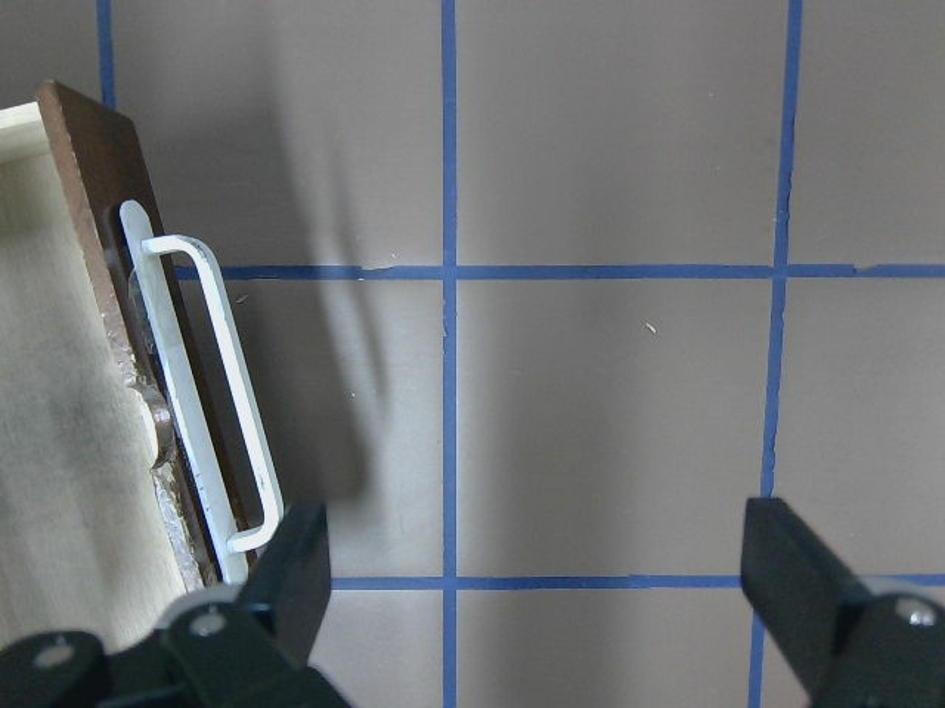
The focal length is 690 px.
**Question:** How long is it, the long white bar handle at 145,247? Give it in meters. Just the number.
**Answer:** 0.166

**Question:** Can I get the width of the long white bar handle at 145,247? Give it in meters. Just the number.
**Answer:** 0.040

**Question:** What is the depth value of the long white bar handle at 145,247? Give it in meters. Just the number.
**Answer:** 0.344

